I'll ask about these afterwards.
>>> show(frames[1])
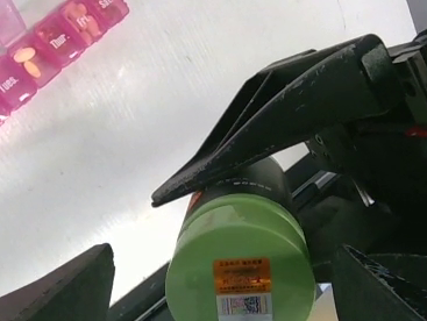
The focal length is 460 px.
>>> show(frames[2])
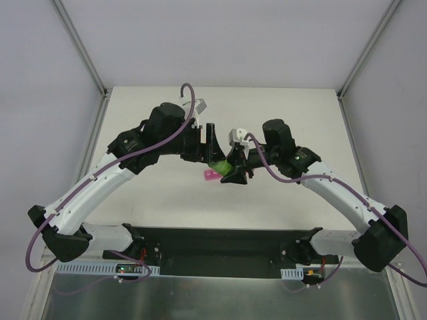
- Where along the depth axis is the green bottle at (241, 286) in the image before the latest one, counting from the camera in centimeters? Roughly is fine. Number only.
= 15
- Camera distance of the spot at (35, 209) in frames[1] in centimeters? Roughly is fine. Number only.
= 40
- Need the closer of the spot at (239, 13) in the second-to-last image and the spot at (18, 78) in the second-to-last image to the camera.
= spot at (18, 78) in the second-to-last image
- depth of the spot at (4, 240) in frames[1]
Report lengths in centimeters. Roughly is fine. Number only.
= 39
